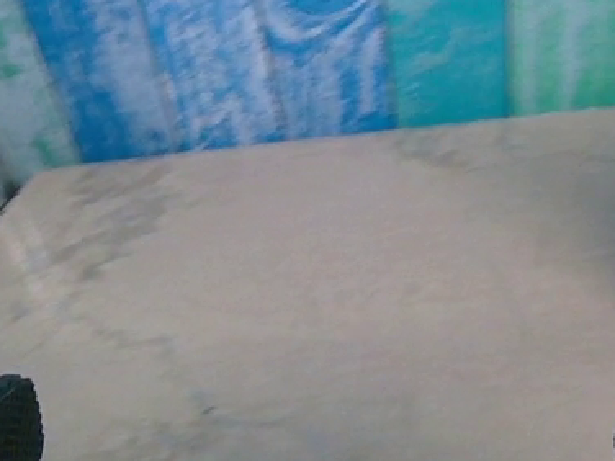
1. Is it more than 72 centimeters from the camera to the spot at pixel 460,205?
no
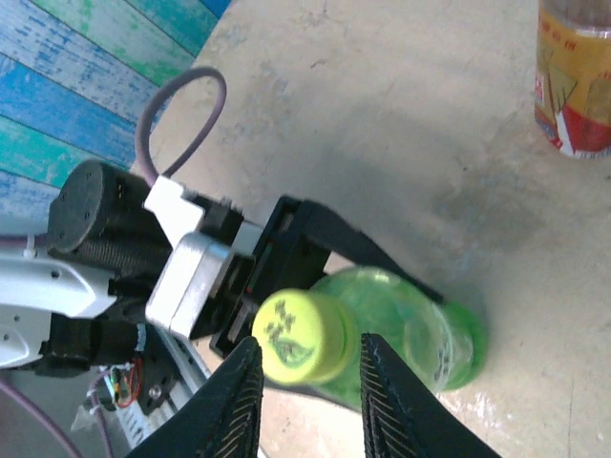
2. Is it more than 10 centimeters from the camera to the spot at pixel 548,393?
yes
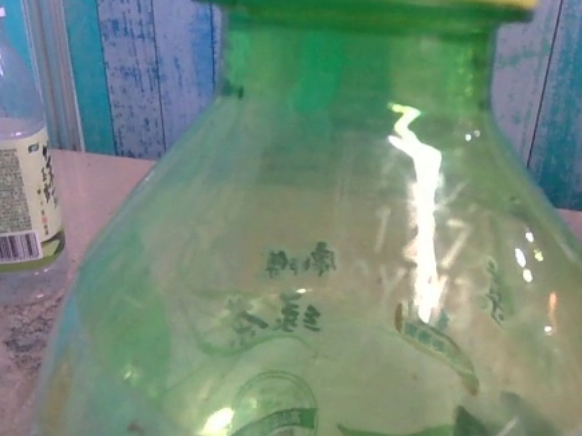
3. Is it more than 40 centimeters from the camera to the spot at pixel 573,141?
yes
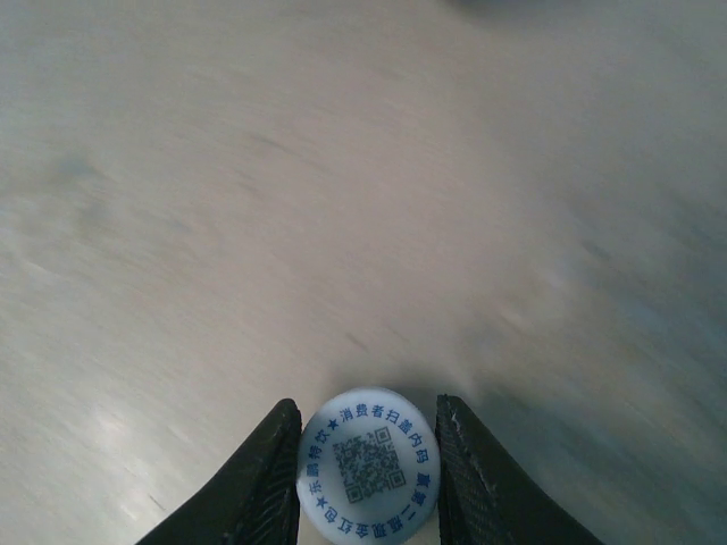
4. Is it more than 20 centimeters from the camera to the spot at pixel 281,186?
no
